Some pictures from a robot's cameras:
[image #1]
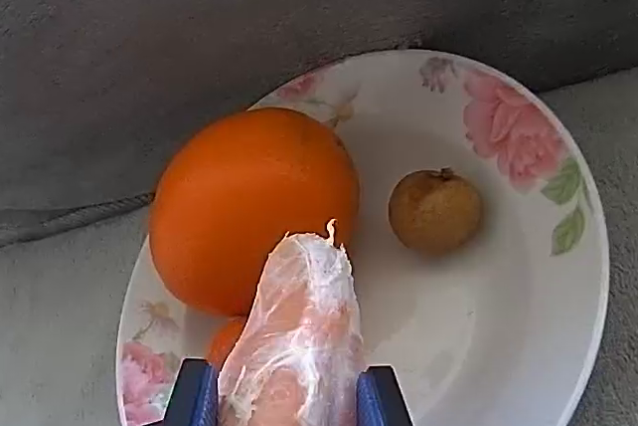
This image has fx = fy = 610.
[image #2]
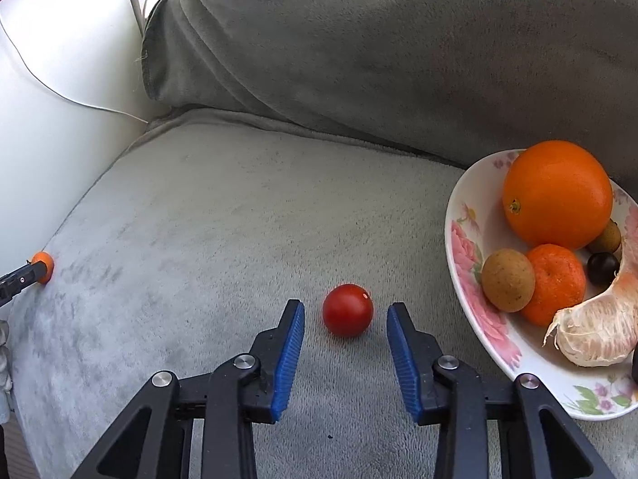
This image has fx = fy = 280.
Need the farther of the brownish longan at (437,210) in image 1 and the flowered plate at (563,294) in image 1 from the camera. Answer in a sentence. The brownish longan is more distant.
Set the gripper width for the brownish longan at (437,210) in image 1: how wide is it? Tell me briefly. Probably around 3.1 centimeters.
